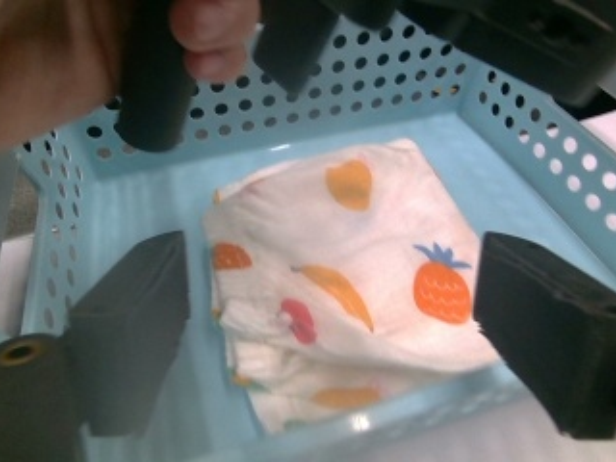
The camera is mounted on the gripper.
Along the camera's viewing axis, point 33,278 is 16 centimeters out.
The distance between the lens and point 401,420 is 10 centimeters.
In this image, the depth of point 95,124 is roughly 23 centimeters.
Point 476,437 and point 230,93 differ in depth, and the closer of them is point 476,437.
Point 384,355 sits 17 centimeters from the camera.
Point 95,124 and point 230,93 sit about 8 centimeters from each other.
